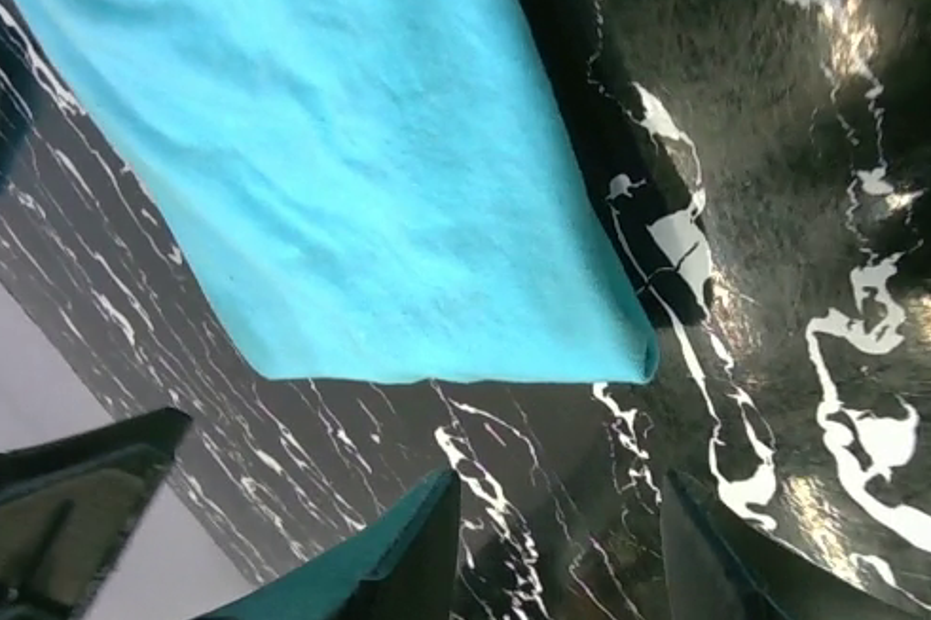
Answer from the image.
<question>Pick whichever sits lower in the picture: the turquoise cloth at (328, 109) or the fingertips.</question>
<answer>the fingertips</answer>
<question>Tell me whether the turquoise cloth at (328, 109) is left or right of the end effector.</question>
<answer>left</answer>
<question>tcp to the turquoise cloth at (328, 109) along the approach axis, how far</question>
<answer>8.9 centimeters</answer>
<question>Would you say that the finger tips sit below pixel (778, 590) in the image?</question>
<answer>no</answer>
